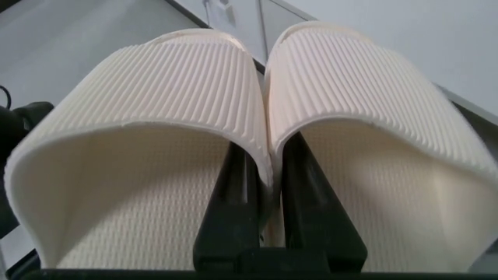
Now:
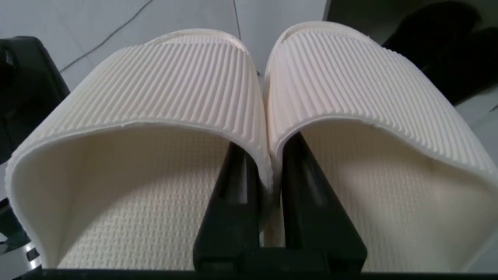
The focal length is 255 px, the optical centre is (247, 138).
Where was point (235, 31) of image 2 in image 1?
hidden
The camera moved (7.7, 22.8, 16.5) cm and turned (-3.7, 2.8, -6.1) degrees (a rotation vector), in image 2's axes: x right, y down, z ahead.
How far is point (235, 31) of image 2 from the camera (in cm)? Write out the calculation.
Same point in image 1: hidden, so can't triangulate
Estimated depth ≈ 91.0 cm
